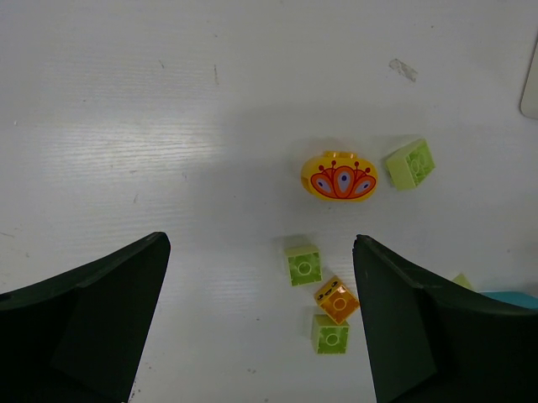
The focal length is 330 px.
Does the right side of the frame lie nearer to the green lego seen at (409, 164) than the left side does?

yes

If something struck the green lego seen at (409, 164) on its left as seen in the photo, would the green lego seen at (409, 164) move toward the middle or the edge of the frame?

the edge

